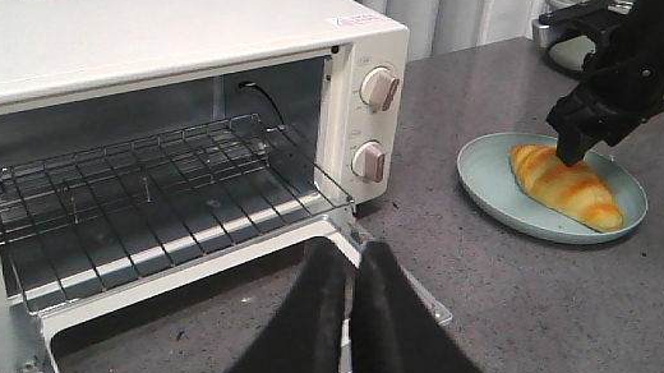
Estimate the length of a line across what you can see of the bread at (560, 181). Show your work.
Actual span ~ 12.7 cm
Endpoints: (511, 158), (619, 210)
Span in the image = sqrt((619 - 511)**2 + (210 - 158)**2) = 120 px
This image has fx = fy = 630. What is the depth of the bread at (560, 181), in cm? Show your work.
Depth = focal length * actual span / span in the image = 630 * 12.7 / 120 = 66.7 cm
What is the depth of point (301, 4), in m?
0.55
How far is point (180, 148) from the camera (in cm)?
64.1
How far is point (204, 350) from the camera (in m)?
0.46
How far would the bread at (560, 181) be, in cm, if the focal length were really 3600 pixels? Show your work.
Depth = focal length * actual span / span in the image = 3600 * 12.7 / 120 = 381.0 cm
